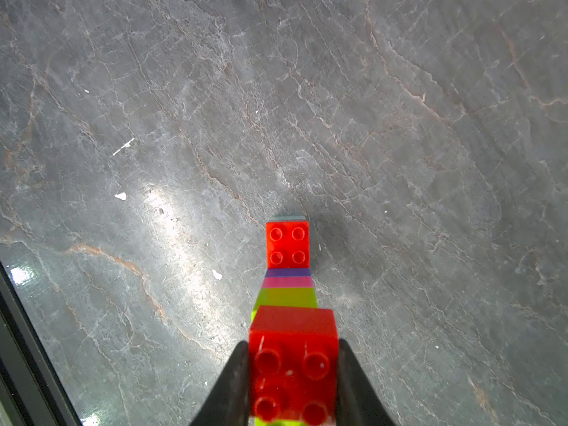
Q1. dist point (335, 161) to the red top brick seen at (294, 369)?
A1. 7.1 inches.

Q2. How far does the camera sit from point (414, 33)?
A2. 8.6 inches.

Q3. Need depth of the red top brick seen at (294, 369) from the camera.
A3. 3.3 inches.

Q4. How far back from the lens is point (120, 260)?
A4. 9.5 inches.

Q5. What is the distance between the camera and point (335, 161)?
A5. 9.0 inches.

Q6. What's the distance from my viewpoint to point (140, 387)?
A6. 9.7 inches.

